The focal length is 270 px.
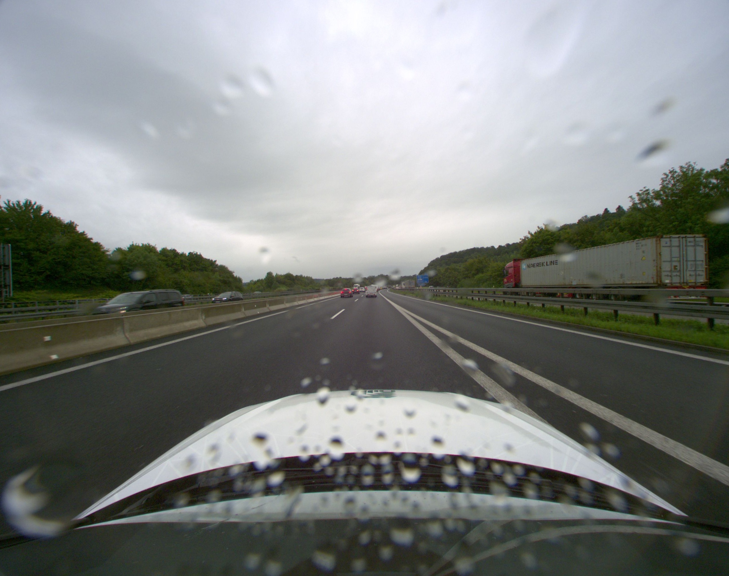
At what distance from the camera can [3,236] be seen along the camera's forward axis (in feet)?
114

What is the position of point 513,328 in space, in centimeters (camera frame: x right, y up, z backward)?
(518, -148, -979)

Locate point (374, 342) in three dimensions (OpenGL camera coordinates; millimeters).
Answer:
(131, -1532, -7478)

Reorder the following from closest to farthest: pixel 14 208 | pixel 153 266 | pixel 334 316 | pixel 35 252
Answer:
pixel 334 316 < pixel 35 252 < pixel 14 208 < pixel 153 266

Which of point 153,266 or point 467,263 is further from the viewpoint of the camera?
point 467,263

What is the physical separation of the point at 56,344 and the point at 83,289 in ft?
177

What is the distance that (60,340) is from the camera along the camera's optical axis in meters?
6.19

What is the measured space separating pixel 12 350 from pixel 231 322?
7528 mm

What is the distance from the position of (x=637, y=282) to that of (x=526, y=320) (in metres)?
8.53

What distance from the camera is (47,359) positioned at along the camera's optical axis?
582cm

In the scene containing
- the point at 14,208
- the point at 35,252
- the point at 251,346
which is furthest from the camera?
the point at 14,208

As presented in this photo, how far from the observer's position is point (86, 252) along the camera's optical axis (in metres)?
43.1

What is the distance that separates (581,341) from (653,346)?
138cm

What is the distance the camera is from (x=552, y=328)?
962 centimetres

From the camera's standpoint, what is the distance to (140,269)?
49.2m

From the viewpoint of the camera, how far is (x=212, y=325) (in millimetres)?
11621

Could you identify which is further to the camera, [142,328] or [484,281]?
[484,281]

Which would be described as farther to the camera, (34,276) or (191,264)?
(191,264)

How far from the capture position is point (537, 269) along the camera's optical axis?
23.6 meters

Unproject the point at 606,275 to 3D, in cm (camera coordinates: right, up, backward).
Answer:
(1472, 68, -1695)

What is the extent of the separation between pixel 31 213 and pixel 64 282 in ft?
34.0

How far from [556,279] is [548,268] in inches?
49.3

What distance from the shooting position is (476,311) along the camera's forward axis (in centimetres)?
1640
